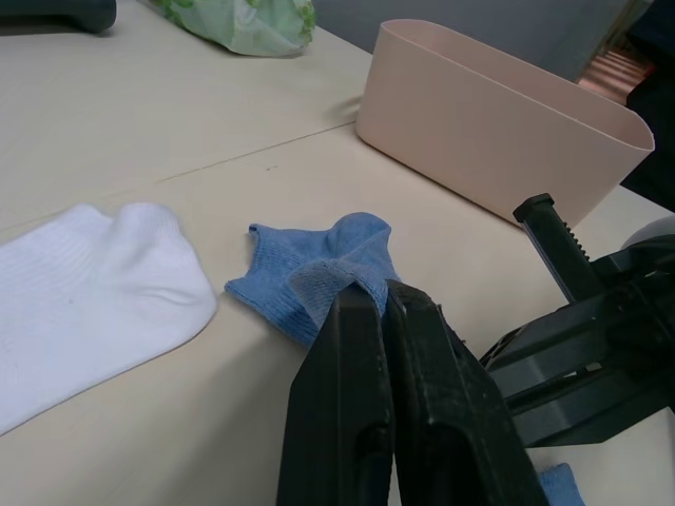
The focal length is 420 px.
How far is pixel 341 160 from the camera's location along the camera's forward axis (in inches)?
14.03

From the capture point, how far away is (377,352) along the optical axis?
0.209 feet

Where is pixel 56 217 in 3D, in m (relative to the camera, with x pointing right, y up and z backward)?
(-0.141, 0.017, -0.212)

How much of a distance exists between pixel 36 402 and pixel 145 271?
2.70 inches

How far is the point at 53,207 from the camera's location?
0.218m

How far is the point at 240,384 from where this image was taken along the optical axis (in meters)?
0.176

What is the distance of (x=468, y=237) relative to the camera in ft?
1.057

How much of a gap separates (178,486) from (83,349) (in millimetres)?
65

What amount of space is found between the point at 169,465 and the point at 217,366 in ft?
0.142

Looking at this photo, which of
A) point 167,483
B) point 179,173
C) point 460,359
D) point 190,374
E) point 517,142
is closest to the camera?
point 460,359

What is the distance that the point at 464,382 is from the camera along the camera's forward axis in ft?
0.206

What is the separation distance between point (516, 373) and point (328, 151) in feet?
0.948

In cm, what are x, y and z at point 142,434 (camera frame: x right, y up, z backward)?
(-6.9, -6.5, -14.9)

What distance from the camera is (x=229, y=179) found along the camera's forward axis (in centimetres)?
28.3

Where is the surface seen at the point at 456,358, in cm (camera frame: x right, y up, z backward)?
(1.9, -1.7, -6.6)

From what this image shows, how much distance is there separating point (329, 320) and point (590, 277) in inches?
4.65

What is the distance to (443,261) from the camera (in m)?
0.284

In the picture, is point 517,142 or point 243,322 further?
point 517,142

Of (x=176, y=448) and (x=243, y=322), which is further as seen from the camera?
(x=243, y=322)

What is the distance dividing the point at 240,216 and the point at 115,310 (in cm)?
9.8

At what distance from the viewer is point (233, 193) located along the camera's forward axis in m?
0.273

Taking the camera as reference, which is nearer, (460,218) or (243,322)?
(243,322)

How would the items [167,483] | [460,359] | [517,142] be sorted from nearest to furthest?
[460,359] → [167,483] → [517,142]
